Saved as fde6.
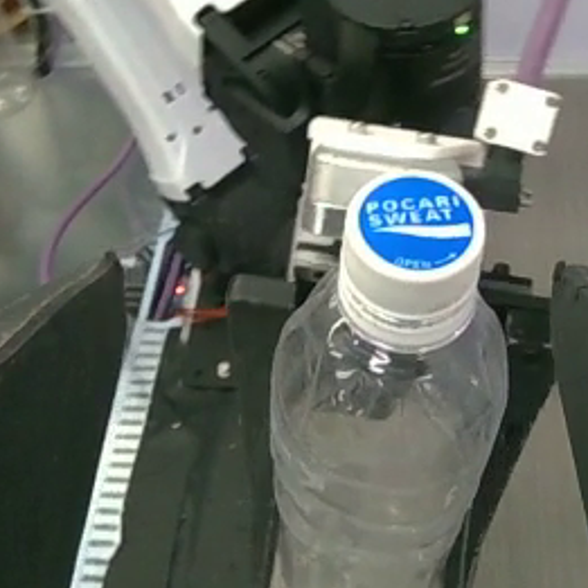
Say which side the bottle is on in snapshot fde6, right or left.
Right.

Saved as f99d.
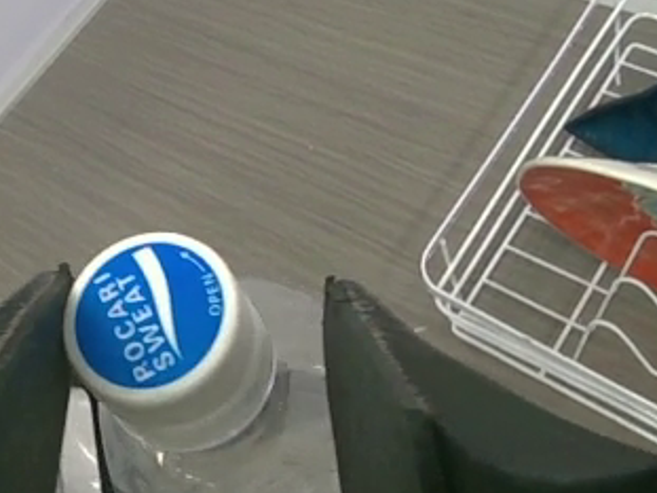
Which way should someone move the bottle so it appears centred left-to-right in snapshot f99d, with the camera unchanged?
Right.

